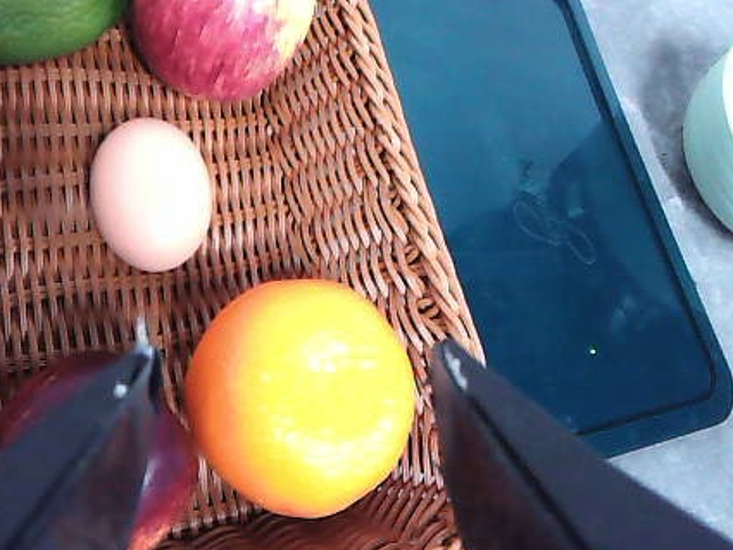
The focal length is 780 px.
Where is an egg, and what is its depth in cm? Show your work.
Pixel: (149, 175)
Opposite edges: (150, 119), (150, 271)
Size in pixels = 271 − 119 = 152 px
Real size ≈ 5.7 cm
Depth = focal length × real size ÷ size in pixels = 780 × 5.7 ÷ 152 = 29.2 cm
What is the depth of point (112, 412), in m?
0.10
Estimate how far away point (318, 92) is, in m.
0.34
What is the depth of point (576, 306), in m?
0.39
